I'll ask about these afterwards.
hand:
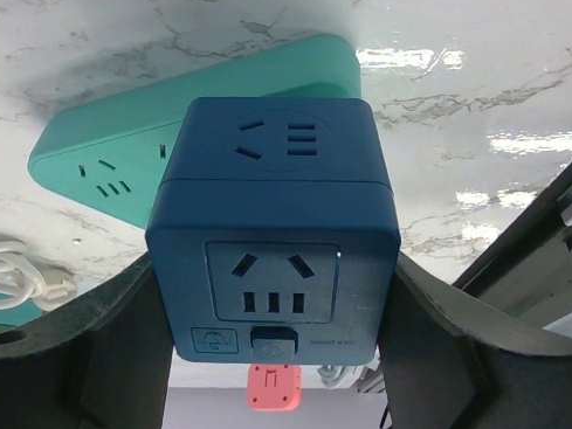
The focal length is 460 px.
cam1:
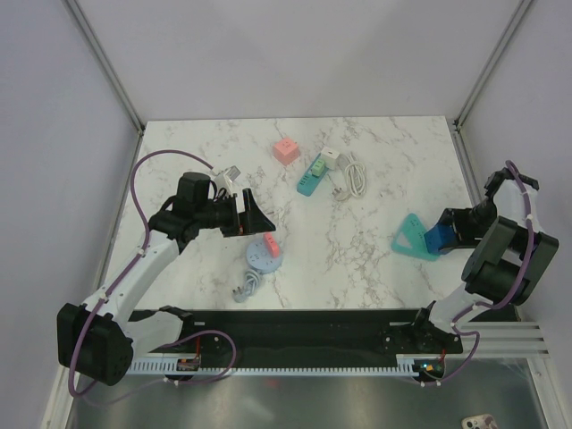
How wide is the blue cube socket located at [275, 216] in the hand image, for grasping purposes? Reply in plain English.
Just about 5.6 centimetres.
